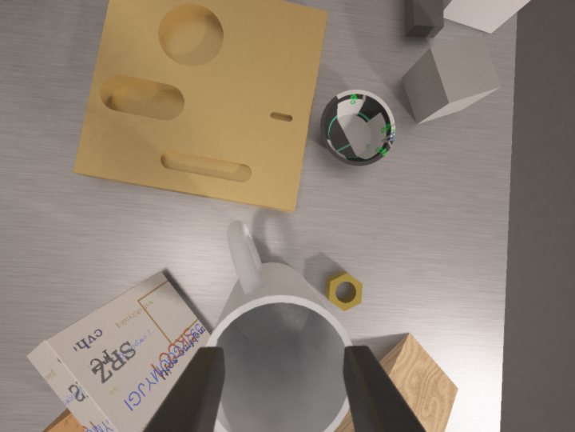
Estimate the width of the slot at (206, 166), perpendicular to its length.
1.4 cm
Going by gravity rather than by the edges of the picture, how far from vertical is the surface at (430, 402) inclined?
61°
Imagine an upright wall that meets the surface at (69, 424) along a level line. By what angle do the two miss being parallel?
90°
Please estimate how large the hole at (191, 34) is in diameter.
4.8 cm
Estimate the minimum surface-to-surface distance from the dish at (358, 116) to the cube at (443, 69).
3.2 cm
